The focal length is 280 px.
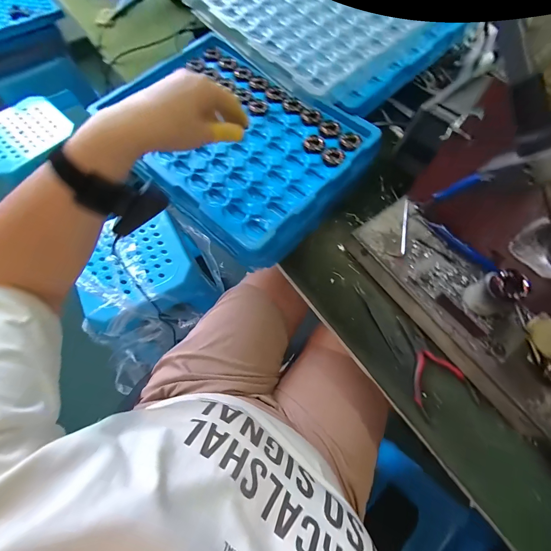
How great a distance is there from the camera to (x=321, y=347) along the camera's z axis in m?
0.49

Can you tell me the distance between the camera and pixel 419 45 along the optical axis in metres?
0.42

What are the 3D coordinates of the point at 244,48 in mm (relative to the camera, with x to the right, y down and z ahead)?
(-50, -365, 448)

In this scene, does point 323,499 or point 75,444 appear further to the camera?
point 323,499

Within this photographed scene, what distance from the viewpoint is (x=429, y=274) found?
335 millimetres

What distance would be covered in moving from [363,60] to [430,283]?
358mm

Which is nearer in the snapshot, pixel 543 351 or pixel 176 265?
pixel 543 351

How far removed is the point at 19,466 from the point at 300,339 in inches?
19.58

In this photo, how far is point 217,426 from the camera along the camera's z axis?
25.5 cm

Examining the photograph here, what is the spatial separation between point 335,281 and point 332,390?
192 millimetres

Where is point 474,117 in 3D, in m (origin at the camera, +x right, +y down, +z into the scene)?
(0.205, -0.162, 0.287)

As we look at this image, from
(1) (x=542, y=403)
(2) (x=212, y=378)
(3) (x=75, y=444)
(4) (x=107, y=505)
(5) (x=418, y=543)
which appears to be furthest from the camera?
(5) (x=418, y=543)

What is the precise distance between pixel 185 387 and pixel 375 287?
33.4 cm

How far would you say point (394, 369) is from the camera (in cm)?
34.9

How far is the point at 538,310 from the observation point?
31.3 centimetres

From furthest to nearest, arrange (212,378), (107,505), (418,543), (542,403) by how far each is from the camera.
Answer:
(418,543)
(212,378)
(542,403)
(107,505)

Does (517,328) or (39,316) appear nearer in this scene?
(39,316)

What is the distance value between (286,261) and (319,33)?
14.96 inches

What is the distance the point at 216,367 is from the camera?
0.47 meters

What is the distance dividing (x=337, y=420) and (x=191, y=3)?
757 millimetres

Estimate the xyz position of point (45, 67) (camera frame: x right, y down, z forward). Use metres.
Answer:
(-0.915, -0.829, 1.108)

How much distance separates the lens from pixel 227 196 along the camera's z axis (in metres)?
0.39

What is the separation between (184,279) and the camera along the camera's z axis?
0.72 metres
